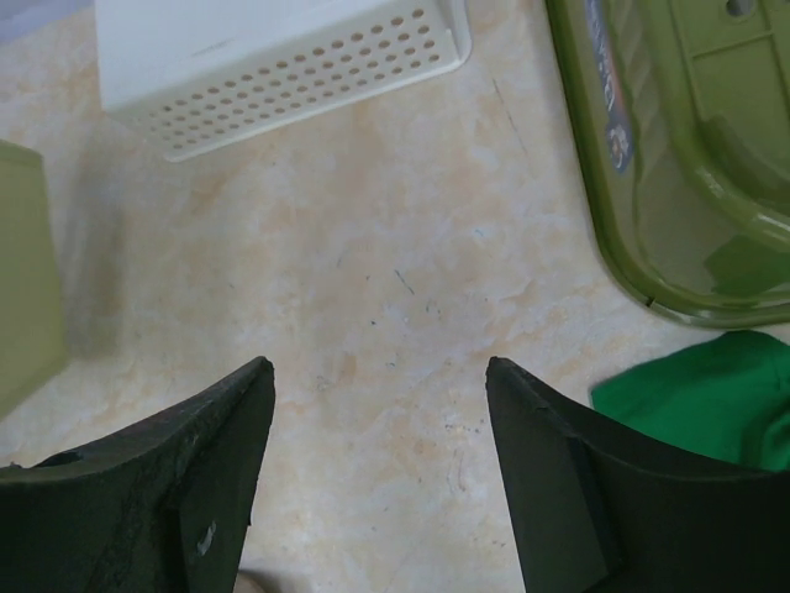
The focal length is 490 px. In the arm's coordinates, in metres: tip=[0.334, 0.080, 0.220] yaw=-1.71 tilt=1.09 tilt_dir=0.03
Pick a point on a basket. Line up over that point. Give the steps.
Basket: at (201, 77)
Going straight down, the gripper lands at: (477, 381)
Error right in the picture ≈ -0.179 m
Error up in the picture ≈ 0.216 m
Picture right, in the arm's axes = (cos(yaw), sin(yaw)) = (cos(-1.71), sin(-1.71)) = (-0.139, -0.990)
Picture up, in the arm's axes = (-sin(yaw), cos(yaw)) = (0.990, -0.139)
Move = error right · picture right + error up · picture up = -0.179 · (-0.139, -0.990) + 0.216 · (0.990, -0.139) = (0.239, 0.147) m
New position = tip + move = (0.334, 0.080) + (0.239, 0.147) = (0.573, 0.227) m
Length of the move = √(0.239² + 0.147²) = 0.281 m
Lined up to begin with (within 0.02 m)? 0.281 ≥ 0.02, so no
